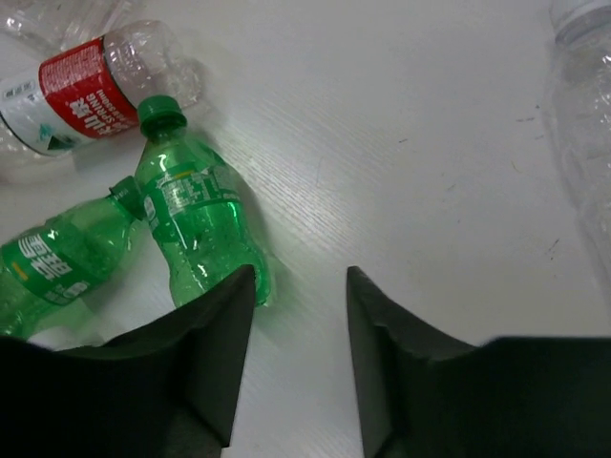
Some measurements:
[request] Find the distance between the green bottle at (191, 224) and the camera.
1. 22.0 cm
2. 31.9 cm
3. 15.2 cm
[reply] 1. 22.0 cm
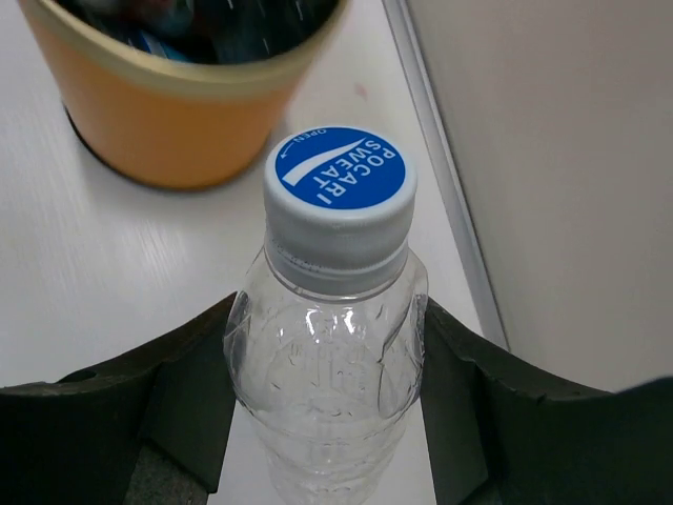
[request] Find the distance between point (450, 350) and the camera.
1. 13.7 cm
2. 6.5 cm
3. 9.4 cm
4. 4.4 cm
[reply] 3. 9.4 cm
